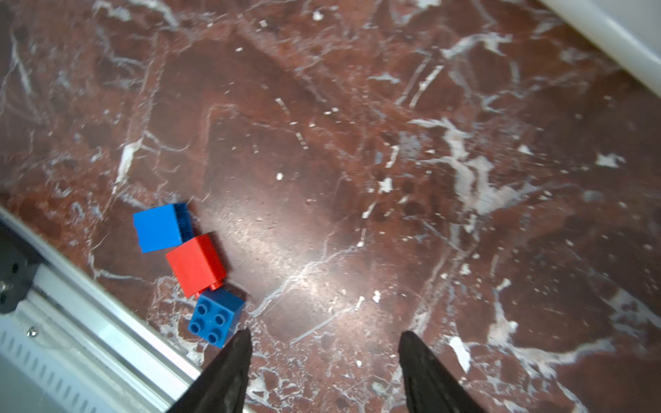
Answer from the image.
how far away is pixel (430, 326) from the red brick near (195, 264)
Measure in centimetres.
Roughly 19.0 centimetres.
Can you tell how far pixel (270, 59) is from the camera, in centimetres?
Maybe 18.0 centimetres.
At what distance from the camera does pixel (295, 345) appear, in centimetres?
19.7 centimetres, roughly.
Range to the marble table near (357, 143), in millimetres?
The depth is 176 millimetres.
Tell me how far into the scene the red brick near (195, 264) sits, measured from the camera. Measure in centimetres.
That's 18.7 centimetres.
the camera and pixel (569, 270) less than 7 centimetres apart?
No.
